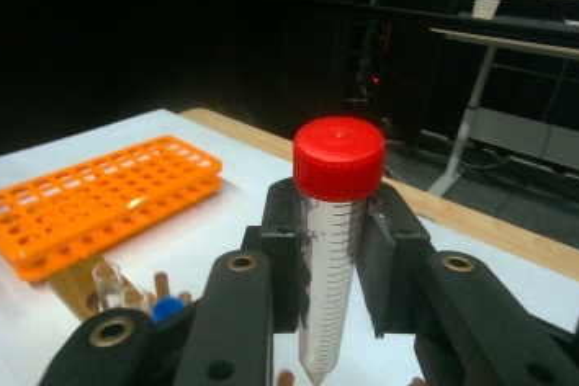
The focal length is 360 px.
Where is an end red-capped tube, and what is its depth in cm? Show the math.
Pixel: (339, 151)
Edges: (293, 159), (383, 159)
Apparent size = 383 − 293 = 90 px
Physical size ≈ 1.8 cm
Distance = focal length × physical size ÷ apparent size = 360 × 1.8 ÷ 90 = 7.2 cm
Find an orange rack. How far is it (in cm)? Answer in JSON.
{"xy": [61, 216], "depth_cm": 35.0}
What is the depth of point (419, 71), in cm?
169.4
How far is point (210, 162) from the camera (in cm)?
46.2
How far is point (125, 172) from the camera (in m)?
0.43
